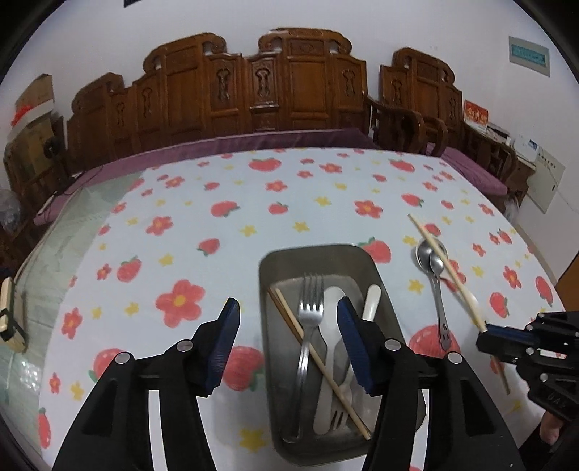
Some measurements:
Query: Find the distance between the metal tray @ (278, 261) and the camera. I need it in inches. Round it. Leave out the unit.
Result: 10
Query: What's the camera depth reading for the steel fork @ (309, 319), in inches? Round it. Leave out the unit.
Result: 9
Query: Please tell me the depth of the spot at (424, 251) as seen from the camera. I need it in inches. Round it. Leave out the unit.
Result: 11
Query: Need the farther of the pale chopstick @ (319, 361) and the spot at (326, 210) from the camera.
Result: spot at (326, 210)
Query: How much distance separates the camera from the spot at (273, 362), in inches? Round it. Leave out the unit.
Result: 8
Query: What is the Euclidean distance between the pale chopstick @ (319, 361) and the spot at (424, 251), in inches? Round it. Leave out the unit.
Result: 8
